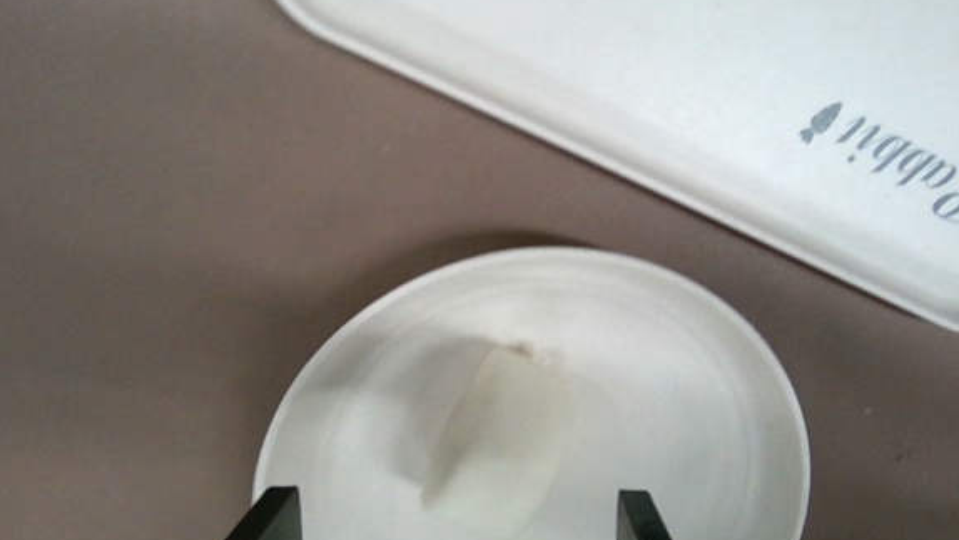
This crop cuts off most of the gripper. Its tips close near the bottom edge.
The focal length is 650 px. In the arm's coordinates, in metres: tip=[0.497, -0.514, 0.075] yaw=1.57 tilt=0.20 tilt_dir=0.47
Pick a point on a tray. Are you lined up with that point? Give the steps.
Tray: at (659, 32)
Spot straight below the gripper: (452, 443)
Error right in the picture ~ 0.071 m
Error up in the picture ~ 0.127 m
Picture right, in the arm's axes = (cos(yaw), sin(yaw)) = (cos(1.57), sin(1.57)) = (0.001, 1.000)
Picture up, in the arm's axes = (-sin(yaw), cos(yaw)) = (-1.000, 0.001)
Move = error right * picture right + error up * picture up = 0.071 * (0.001, 1.000) + 0.127 * (-1.000, 0.001) = (-0.127, 0.071) m
Goal = tip + move = (0.497, -0.514) + (-0.127, 0.071) = (0.370, -0.443) m
Distance to move = sqrt((-0.127)**2 + 0.071**2) = 0.145 m
Lined up (within 0.02 m)? 0.145 >= 0.02, so no
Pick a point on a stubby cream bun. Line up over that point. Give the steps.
Stubby cream bun: at (497, 440)
Spot straight below the gripper: (452, 443)
Error right in the picture ~ 0.014 m
Error up in the picture ~ 0.002 m
Picture right, in the arm's axes = (cos(yaw), sin(yaw)) = (cos(1.57), sin(1.57)) = (0.001, 1.000)
Picture up, in the arm's axes = (-sin(yaw), cos(yaw)) = (-1.000, 0.001)
Move = error right * picture right + error up * picture up = 0.014 * (0.001, 1.000) + 0.002 * (-1.000, 0.001) = (-0.002, 0.014) m
Goal = tip + move = (0.497, -0.514) + (-0.002, 0.014) = (0.495, -0.500) m
Distance to move = sqrt((-0.002)**2 + 0.014**2) = 0.014 m
Already lined up (within 0.02 m)? 0.014 < 0.02, so yes
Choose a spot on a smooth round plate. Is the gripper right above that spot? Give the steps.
Smooth round plate: at (695, 385)
Spot straight below the gripper: (452, 443)
Error right in the picture ~ 0.090 m
Error up in the picture ~ 0.005 m
Picture right, in the arm's axes = (cos(yaw), sin(yaw)) = (cos(1.57), sin(1.57)) = (0.001, 1.000)
Picture up, in the arm's axes = (-sin(yaw), cos(yaw)) = (-1.000, 0.001)
Move = error right * picture right + error up * picture up = 0.090 * (0.001, 1.000) + 0.005 * (-1.000, 0.001) = (-0.005, 0.090) m
Goal = tip + move = (0.497, -0.514) + (-0.005, 0.090) = (0.492, -0.424) m
Distance to move = sqrt((-0.005)**2 + 0.090**2) = 0.090 m
Lined up (within 0.02 m)? 0.090 >= 0.02, so no
